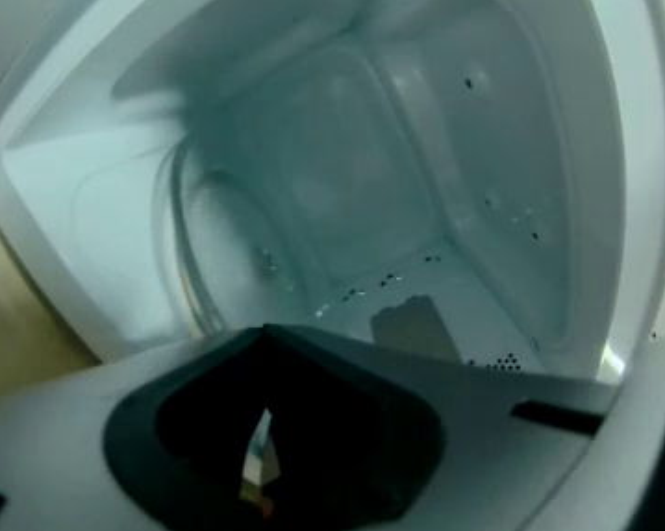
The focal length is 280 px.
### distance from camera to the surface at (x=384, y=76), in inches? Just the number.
9.3

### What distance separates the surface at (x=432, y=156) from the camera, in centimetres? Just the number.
27.0

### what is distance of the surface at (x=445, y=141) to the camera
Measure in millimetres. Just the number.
244

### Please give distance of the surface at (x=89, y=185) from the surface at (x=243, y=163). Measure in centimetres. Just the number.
18.2

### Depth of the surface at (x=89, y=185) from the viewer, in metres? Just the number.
0.087

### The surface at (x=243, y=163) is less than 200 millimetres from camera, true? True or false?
false

